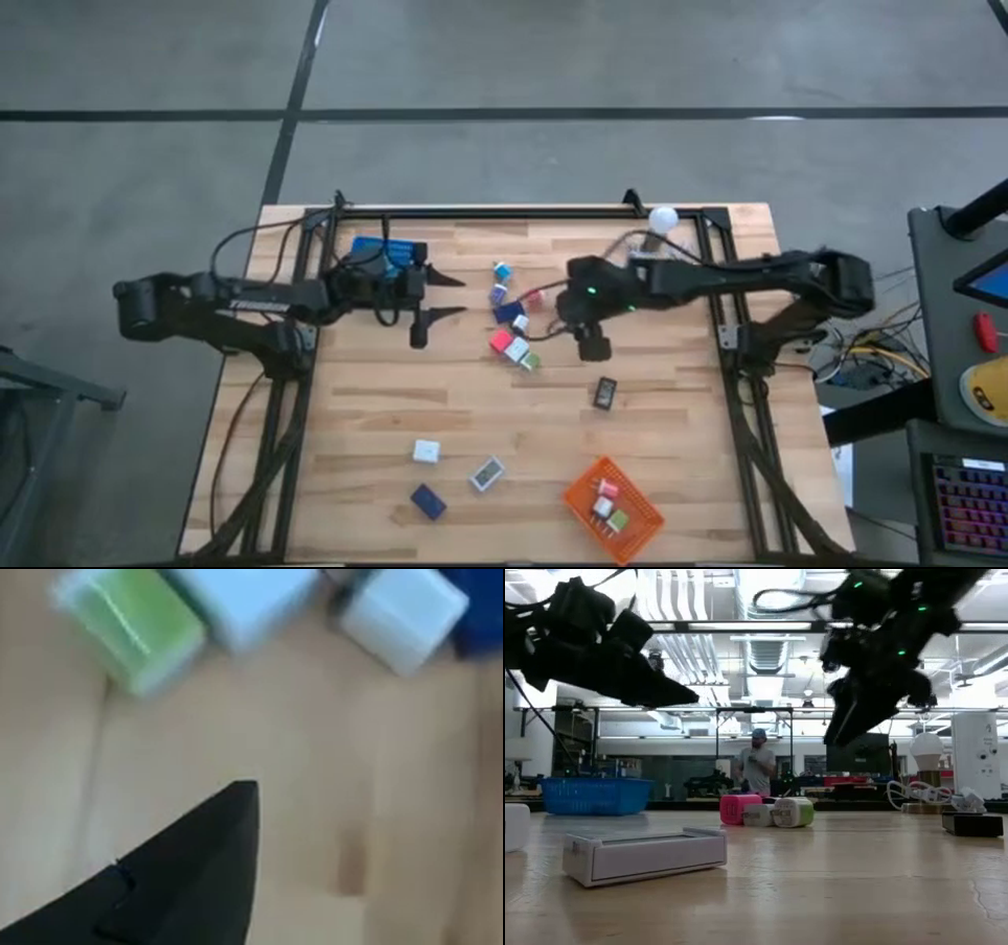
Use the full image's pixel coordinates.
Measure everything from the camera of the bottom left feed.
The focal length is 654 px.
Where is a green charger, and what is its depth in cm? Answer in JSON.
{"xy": [127, 614], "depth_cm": 18.1}
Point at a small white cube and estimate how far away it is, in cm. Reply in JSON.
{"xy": [403, 611], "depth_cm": 19.6}
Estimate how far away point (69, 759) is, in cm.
19.5
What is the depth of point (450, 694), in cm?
22.4
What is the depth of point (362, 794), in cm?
20.9
